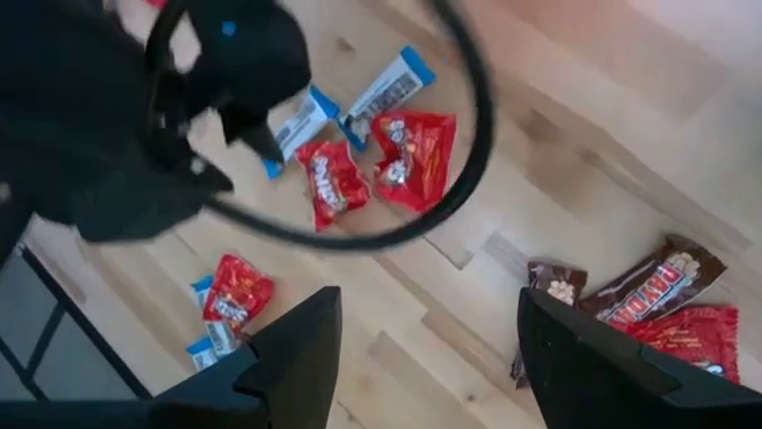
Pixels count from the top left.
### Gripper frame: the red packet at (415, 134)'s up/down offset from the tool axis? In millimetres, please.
Up: 13 millimetres

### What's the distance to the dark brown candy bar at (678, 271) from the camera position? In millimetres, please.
275 millimetres

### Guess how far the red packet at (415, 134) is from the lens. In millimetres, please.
336 millimetres

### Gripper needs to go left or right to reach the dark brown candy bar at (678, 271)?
Right

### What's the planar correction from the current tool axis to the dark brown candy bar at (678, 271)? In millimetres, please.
Right: 167 millimetres, down: 61 millimetres

